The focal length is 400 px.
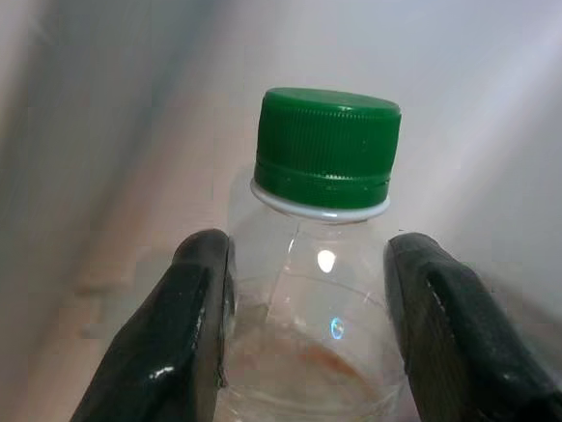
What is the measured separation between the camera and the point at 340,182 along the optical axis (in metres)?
0.076

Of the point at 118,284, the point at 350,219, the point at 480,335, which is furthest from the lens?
the point at 118,284

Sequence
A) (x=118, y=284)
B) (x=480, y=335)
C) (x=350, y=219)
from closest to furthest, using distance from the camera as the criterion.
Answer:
(x=480, y=335), (x=350, y=219), (x=118, y=284)

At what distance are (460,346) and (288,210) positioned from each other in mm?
39

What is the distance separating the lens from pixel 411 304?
8.0 cm

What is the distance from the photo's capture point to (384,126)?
0.246 ft

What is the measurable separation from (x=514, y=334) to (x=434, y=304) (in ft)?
0.042

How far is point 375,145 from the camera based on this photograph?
7.5cm

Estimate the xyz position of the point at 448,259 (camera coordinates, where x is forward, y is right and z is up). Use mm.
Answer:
(79, 34, -10)

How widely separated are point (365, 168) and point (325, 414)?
61 mm

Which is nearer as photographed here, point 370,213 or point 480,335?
point 480,335

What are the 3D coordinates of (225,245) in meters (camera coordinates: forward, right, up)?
(0.092, -0.013, -0.008)

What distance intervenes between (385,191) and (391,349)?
0.118ft

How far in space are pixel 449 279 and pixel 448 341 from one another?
0.011 metres

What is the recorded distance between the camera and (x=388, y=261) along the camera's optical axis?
0.298 ft

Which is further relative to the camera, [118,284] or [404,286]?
[118,284]

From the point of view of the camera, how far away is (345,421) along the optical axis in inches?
3.84

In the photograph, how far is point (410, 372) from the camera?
0.082 m

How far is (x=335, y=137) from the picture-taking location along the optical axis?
72 millimetres

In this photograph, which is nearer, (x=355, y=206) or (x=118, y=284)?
(x=355, y=206)

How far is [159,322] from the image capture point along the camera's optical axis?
6.3cm

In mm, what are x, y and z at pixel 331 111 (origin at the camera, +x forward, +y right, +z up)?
(70, 9, 18)
